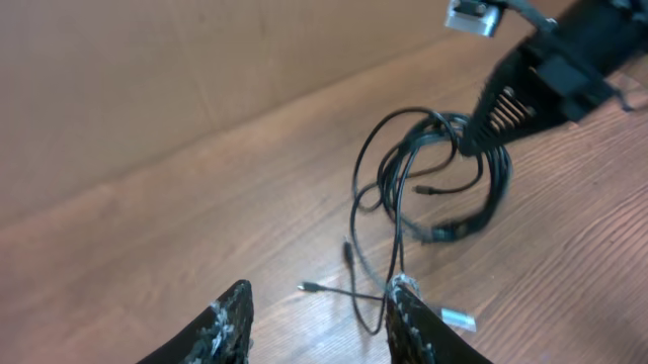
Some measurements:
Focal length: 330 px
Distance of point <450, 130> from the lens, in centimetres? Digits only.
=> 29
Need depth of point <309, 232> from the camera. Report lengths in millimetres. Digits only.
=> 565
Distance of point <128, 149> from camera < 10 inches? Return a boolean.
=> false
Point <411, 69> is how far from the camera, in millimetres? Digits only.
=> 789
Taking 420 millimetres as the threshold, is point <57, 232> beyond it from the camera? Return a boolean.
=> true
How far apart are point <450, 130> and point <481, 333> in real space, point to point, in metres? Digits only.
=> 0.34
